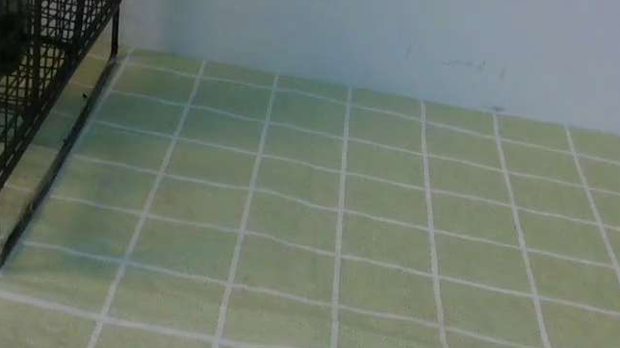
Query: Please tell me the depth of point (111, 44) as seen from the camera. Round it.
Result: 23in from the camera.
Query: Which has the lower depth value, point (280, 316) or point (105, 96)?
Result: Point (280, 316) is nearer the lens.
Query: How far does the camera sit from point (581, 328)? Round it.
Result: 17in, roughly.
Query: What distance is point (342, 245) from the camera at? Round it.
Result: It's 18in away.
